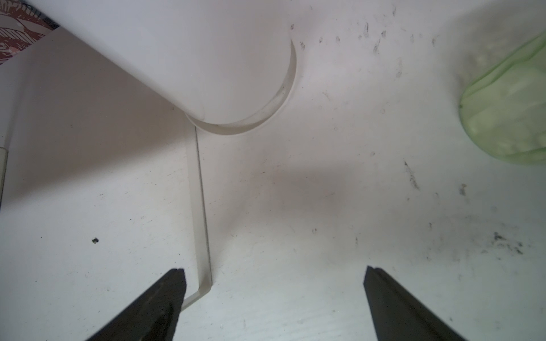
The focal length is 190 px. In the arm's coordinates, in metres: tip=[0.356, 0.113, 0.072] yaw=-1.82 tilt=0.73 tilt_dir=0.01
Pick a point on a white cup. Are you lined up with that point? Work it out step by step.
White cup: pixel (206, 59)
Spot straight below the gripper: (292, 254)
Gap right in the image ≈ -0.028 m
Gap up in the image ≈ 0.096 m
Image right, in the arm's axes = (cos(yaw), sin(yaw)) = (cos(-1.82), sin(-1.82)) = (-0.247, -0.969)
Image up, in the arm's axes = (-sin(yaw), cos(yaw)) = (0.969, -0.247)
Move = gap right × image right + gap up × image up = -0.028 × (-0.247, -0.969) + 0.096 × (0.969, -0.247) = (0.100, 0.003) m
Goal = tip + move = (0.356, 0.113) + (0.100, 0.003) = (0.456, 0.116) m
Distance to move = √(0.100² + 0.003²) = 0.100 m
Lined up (within 0.02 m)? 0.100 ≥ 0.02, so no
